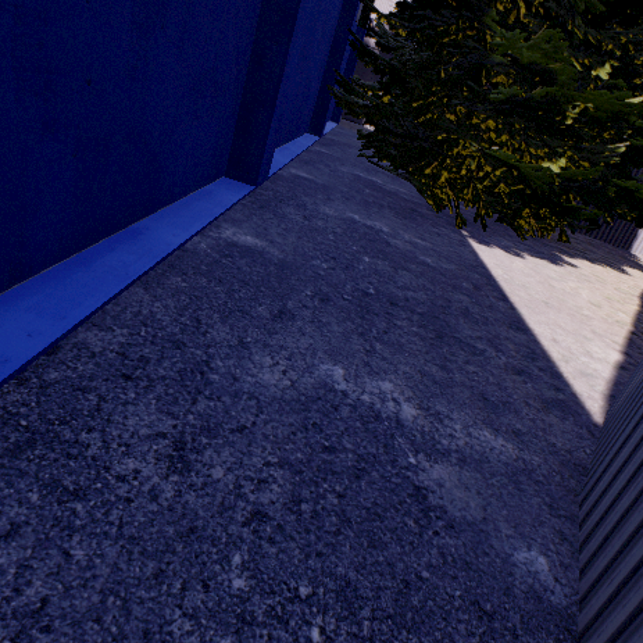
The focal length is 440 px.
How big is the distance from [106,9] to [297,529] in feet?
10.9

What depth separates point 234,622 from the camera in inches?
69.6

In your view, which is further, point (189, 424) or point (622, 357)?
point (622, 357)

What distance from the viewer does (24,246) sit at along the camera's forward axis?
2.98m

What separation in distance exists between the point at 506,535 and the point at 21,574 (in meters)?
2.16

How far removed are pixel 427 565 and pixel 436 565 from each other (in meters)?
0.05

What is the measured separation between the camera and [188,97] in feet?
15.0

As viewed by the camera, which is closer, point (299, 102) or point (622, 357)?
point (622, 357)

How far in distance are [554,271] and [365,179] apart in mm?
5124

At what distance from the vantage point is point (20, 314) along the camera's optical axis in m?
2.84

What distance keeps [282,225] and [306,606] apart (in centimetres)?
467

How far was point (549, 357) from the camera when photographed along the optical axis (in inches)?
182

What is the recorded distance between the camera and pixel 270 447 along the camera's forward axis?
2.52 m

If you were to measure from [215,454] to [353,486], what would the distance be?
0.73 metres

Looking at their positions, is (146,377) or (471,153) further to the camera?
(471,153)

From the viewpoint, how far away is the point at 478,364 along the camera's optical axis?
13.2 ft

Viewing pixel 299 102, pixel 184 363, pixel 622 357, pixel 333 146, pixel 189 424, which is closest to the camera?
pixel 189 424

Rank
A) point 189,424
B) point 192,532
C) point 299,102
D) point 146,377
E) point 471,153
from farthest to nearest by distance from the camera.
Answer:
point 299,102 → point 471,153 → point 146,377 → point 189,424 → point 192,532

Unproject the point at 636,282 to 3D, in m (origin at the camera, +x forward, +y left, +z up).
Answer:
(9.96, -7.59, 0.94)

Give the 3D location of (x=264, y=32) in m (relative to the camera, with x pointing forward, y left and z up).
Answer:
(5.96, 0.79, 4.06)

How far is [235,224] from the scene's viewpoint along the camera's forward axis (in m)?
5.38

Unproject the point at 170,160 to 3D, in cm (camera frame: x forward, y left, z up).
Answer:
(470, 157, 172)

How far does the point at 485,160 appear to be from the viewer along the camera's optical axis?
8.34 m
